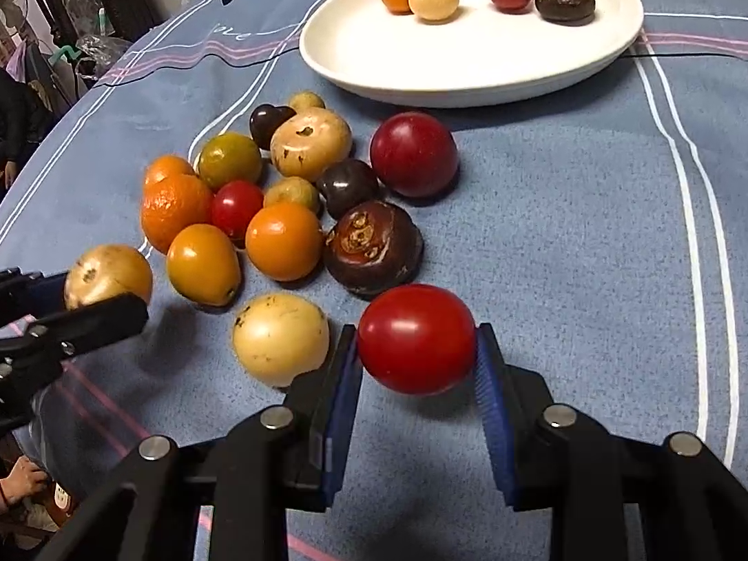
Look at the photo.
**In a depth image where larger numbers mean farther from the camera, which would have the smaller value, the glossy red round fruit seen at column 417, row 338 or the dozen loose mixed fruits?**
The glossy red round fruit

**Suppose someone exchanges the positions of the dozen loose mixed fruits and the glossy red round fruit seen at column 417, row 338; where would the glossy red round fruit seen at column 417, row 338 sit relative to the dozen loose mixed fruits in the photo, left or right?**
Left

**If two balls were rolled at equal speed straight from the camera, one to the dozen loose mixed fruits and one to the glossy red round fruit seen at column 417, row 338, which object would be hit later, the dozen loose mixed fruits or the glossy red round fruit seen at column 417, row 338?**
The dozen loose mixed fruits

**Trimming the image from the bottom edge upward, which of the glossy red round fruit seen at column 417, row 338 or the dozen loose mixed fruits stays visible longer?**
The dozen loose mixed fruits

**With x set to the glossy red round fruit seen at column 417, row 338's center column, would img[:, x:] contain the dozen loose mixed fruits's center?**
No

